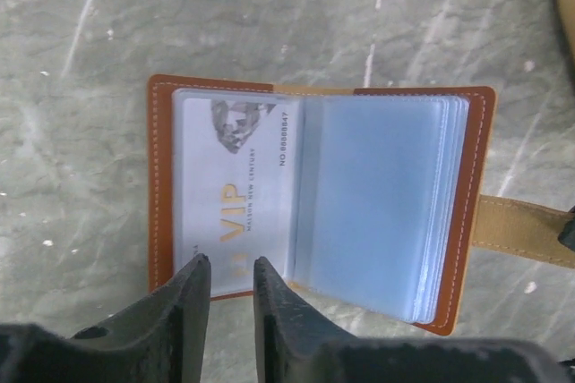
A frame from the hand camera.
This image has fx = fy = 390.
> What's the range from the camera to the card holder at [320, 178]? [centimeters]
That's 17.1cm.
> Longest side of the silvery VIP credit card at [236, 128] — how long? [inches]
It comes to about 3.4in.
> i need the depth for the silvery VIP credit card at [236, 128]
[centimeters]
That's 15.8cm.
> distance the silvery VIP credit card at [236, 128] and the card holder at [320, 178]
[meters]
I'd say 0.044m.
